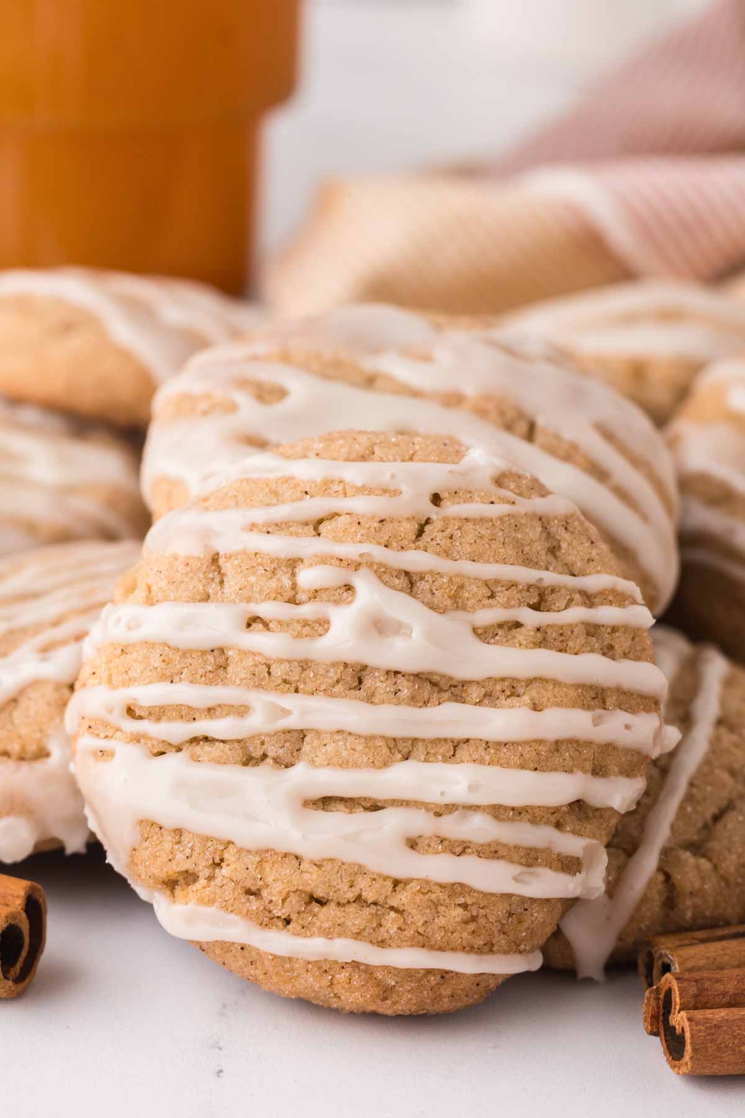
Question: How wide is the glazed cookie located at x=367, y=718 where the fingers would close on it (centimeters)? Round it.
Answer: 7 cm

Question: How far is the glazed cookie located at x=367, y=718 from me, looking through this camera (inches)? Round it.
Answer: 9 in

